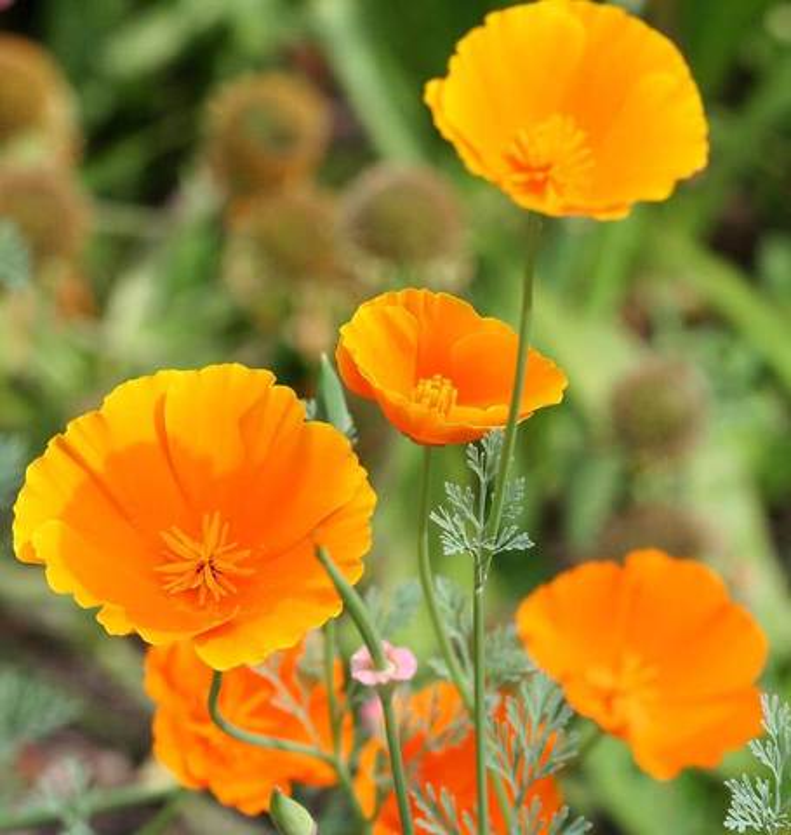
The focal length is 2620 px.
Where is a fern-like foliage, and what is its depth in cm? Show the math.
Position in the image: (477, 507)
Edges: (475, 559), (491, 432)
Size in the image = sqrt((491 - 475)**2 + (559 - 432)**2) = 128 px
Real size ~ 2.3 cm
Depth = focal length * real size / size in the image = 2620 * 2.3 / 128 = 47.1 cm
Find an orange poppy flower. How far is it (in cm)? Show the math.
Position in the image: (199, 512)
Edges: (21, 498), (369, 526)
Size in the image = sqrt((369 - 21)**2 + (526 - 498)**2) = 349 px
Real size ~ 6.3 cm
Depth = focal length * real size / size in the image = 2620 * 6.3 / 349 = 47.3 cm
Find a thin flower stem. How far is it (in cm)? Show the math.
Position in the image: (518, 378)
Edges: (494, 534), (536, 214)
Size in the image = sqrt((536 - 494)**2 + (534 - 214)**2) = 323 px
Real size ~ 5.7 cm
Depth = focal length * real size / size in the image = 2620 * 5.7 / 323 = 46.2 cm
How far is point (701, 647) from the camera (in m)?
0.603
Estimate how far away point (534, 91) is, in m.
0.539
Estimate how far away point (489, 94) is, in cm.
52.2
